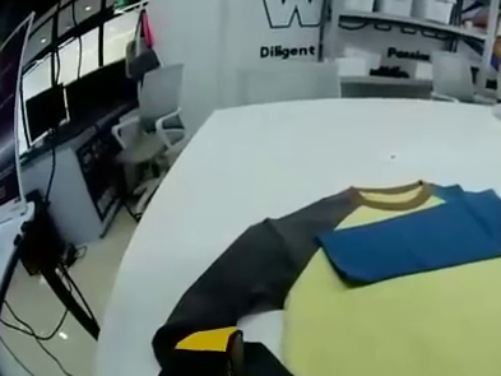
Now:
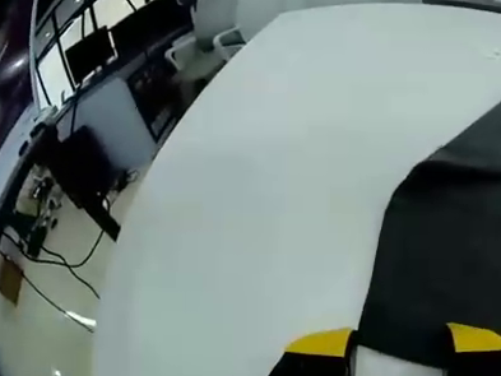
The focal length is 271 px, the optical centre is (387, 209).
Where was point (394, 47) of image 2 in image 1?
[305, 161]
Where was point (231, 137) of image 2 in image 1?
[179, 251]
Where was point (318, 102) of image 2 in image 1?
[241, 224]
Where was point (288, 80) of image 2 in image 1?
[219, 199]
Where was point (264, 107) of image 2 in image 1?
[202, 226]
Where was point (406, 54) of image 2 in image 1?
[313, 168]
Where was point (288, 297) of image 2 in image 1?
hidden
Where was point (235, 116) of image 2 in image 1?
[180, 232]
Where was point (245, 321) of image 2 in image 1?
out of view
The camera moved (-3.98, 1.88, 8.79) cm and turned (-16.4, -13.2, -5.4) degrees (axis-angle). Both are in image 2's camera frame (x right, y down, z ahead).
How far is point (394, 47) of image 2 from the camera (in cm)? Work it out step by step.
In image 1: (305, 161)
Lens distortion: too large to triangulate
Depth by eye ≈ 37.8 cm
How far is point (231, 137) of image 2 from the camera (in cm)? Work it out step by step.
In image 1: (179, 251)
Lens distortion: too large to triangulate
Depth by eye ≈ 22.7 cm
